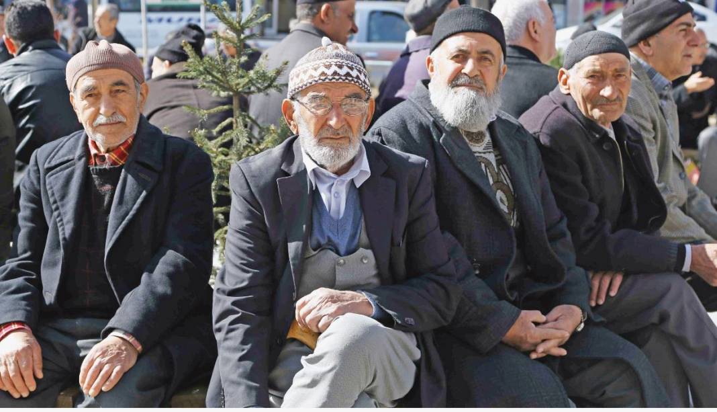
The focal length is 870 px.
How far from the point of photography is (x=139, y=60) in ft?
12.3

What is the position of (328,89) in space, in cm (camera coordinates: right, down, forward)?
(-11, -44, 330)

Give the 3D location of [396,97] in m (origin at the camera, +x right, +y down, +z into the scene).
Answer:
(0.25, -0.71, 5.70)

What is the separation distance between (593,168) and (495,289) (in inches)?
36.7

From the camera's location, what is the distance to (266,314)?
325cm

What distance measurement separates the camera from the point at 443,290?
3352mm

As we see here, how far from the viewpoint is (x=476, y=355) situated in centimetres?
359

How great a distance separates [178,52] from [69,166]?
3.00 m

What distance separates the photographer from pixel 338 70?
129 inches

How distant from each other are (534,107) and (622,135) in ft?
1.51

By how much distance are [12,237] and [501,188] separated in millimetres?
2782

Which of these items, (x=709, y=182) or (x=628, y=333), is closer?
(x=628, y=333)

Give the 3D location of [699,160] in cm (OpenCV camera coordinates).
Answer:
(265, -35, 678)

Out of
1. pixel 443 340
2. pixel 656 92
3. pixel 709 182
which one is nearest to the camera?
pixel 443 340

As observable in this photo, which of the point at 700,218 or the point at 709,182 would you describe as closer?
the point at 700,218

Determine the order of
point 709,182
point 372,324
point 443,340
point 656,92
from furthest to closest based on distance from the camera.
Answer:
point 709,182
point 656,92
point 443,340
point 372,324

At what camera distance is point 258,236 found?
327 centimetres

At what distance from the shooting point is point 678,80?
895cm

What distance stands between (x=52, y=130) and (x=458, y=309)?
9.39 ft

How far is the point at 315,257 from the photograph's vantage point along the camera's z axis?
3.28 m

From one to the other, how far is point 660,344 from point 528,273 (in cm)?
74

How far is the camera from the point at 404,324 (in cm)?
317
